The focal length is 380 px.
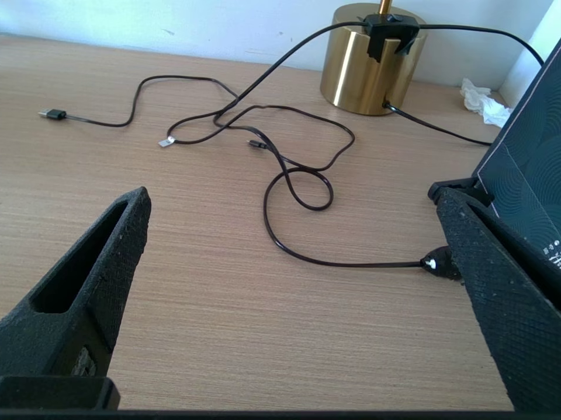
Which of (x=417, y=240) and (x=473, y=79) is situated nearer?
(x=417, y=240)

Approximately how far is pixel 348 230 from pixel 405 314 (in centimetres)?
9.4

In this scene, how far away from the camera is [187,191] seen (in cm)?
37.6

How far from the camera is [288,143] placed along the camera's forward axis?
44.7 centimetres

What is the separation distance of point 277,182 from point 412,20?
244 mm

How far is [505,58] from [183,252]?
534mm

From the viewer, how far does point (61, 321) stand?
0.068 metres

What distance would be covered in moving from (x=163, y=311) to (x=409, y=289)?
0.209 m

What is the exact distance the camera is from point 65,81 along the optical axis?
477mm

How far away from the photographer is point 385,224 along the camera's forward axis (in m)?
0.381

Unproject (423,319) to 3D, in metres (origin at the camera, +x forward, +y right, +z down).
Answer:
(0.314, 0.118, 0.091)

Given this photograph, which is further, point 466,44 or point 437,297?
point 466,44

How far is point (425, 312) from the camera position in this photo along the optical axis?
1.045 feet

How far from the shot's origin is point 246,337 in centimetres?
28.3

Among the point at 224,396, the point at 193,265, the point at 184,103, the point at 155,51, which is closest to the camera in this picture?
the point at 224,396

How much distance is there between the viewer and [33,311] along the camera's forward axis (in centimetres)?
7.0

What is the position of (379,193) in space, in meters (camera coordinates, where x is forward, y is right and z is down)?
(0.408, 0.106, -0.018)

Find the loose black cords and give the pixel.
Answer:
[298, 175]
